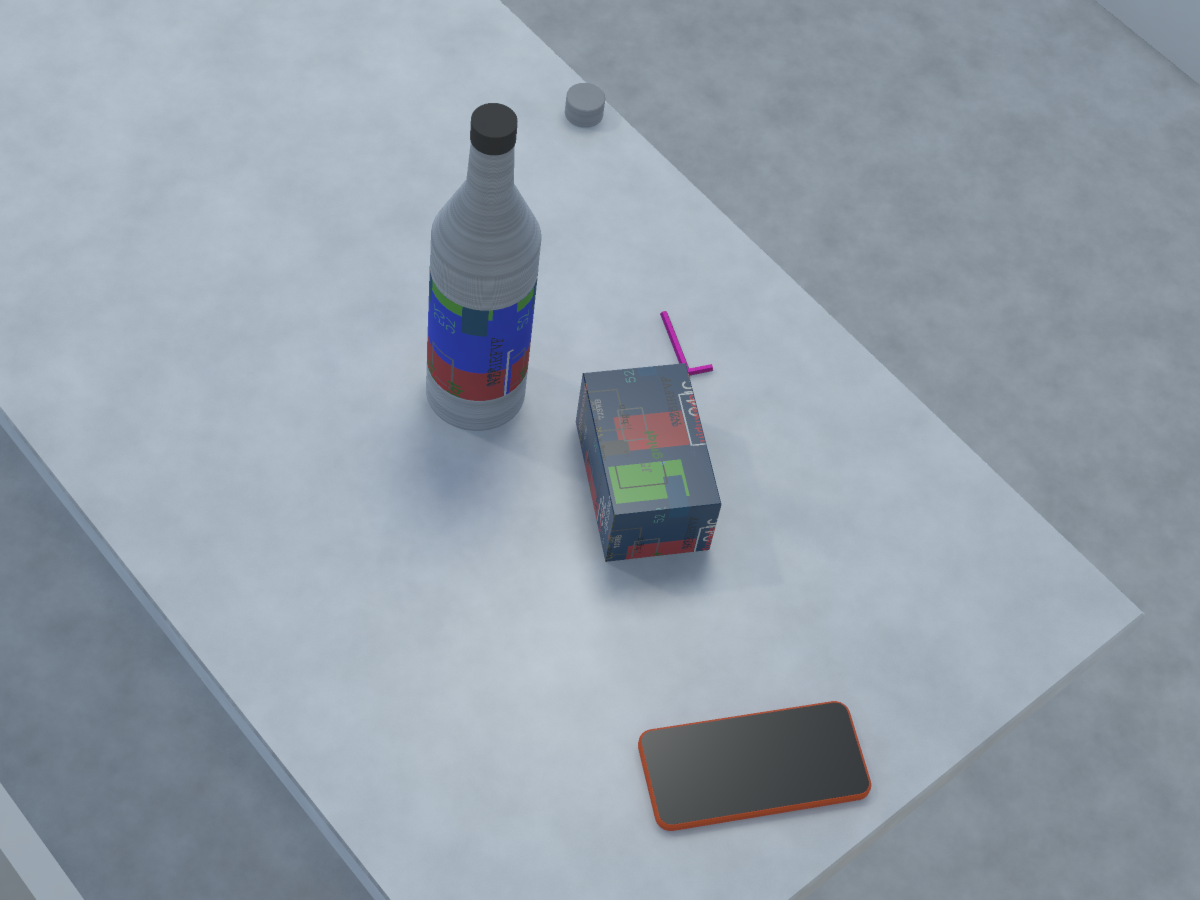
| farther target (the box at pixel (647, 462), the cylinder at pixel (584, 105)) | The cylinder |
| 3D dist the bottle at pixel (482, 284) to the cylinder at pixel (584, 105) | 36 cm |
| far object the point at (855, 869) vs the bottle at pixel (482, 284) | The point at (855, 869) |
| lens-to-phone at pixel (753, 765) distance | 138 cm |
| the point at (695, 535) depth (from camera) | 146 cm |
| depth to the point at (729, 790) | 137 cm |
